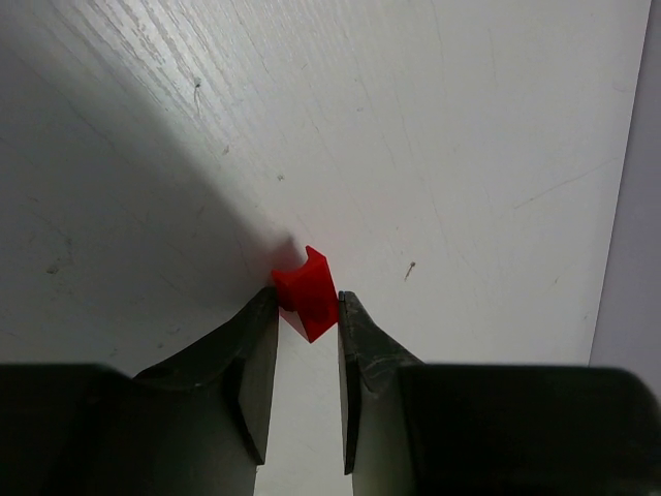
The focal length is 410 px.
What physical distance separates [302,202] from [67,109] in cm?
7.1

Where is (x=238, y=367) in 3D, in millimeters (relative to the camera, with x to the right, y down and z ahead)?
(-17, 23, 80)

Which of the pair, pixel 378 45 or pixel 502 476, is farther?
pixel 378 45

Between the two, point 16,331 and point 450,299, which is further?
point 450,299

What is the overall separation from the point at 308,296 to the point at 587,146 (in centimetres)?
19.0

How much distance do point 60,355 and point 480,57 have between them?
172 mm

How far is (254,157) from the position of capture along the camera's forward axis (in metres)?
0.120

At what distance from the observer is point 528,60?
16.3cm

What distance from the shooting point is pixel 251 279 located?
14.1 cm

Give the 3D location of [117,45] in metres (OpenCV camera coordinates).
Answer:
(-0.045, -0.045, 0.088)

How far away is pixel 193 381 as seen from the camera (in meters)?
0.067

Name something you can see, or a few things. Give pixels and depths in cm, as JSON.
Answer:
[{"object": "red lego", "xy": [307, 291], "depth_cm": 13.8}]

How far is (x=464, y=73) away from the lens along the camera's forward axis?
148 mm

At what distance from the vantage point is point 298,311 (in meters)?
0.138

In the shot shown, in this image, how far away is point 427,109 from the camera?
0.146m

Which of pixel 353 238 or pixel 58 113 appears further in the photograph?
pixel 353 238

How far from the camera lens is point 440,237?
19.0 cm

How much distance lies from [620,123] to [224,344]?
25.8 cm
